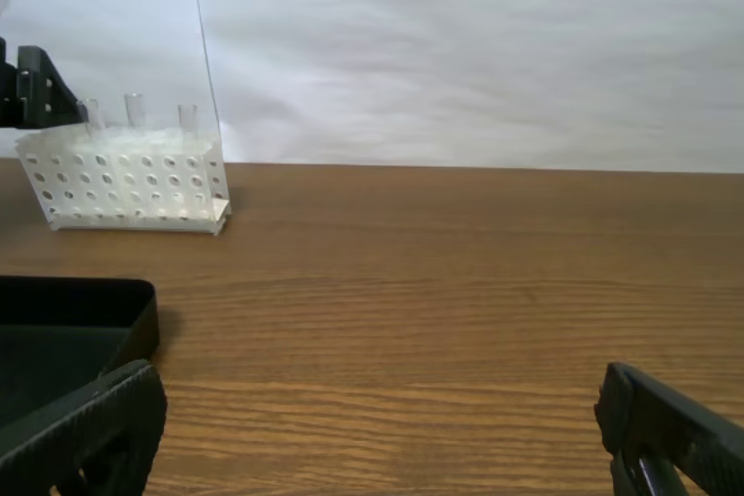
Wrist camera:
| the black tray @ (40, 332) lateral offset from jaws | 11 inches to the left |
